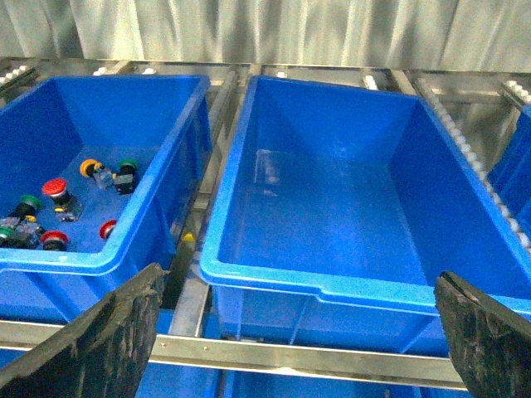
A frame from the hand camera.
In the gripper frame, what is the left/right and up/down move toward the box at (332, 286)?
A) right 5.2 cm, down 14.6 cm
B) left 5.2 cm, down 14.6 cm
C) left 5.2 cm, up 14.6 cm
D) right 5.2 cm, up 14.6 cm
A
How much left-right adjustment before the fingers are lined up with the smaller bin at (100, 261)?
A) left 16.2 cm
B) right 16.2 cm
A
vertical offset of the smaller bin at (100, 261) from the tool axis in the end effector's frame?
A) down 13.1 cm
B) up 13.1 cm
A
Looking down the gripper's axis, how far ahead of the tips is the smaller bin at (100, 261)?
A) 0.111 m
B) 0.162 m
B
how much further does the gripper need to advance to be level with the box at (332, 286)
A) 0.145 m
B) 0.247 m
A
